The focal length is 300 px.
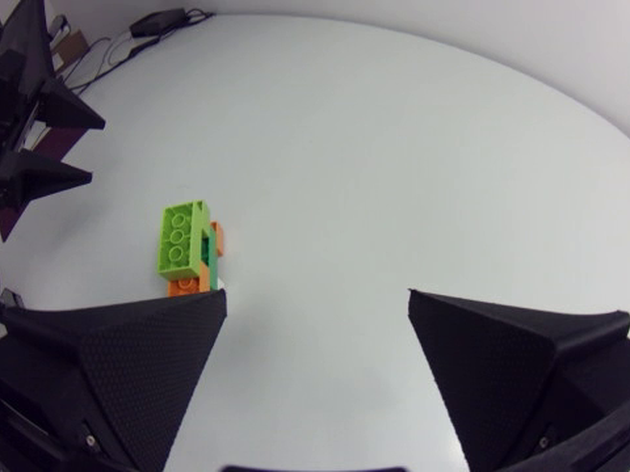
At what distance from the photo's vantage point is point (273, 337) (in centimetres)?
26.0

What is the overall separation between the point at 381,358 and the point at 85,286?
362 mm

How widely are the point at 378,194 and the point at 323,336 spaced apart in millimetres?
163

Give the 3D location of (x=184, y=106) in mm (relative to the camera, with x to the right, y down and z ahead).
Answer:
(-232, -224, 455)

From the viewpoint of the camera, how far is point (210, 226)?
0.871 ft

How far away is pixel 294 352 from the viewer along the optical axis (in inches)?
9.91

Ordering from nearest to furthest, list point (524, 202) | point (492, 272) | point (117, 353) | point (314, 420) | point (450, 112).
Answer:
point (117, 353), point (314, 420), point (492, 272), point (524, 202), point (450, 112)

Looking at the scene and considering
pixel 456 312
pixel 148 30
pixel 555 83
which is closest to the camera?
pixel 456 312

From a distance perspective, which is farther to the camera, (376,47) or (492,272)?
(376,47)

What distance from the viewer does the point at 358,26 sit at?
1.839 ft

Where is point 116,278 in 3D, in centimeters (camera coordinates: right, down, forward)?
(-24.2, 5.5, 30.3)

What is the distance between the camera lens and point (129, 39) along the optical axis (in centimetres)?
78.6

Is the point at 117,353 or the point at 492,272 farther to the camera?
the point at 492,272

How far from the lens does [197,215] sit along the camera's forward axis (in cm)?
24.2

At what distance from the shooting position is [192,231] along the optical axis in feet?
0.759

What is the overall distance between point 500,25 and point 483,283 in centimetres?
53.6

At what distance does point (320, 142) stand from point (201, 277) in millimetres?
233

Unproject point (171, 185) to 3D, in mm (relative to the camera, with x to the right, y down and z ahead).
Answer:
(-193, -66, 364)

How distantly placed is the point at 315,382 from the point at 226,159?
0.956ft

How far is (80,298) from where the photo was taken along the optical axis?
293 mm

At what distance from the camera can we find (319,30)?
1.834 ft

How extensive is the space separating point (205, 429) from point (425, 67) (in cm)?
61.2

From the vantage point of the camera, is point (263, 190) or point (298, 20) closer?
point (263, 190)
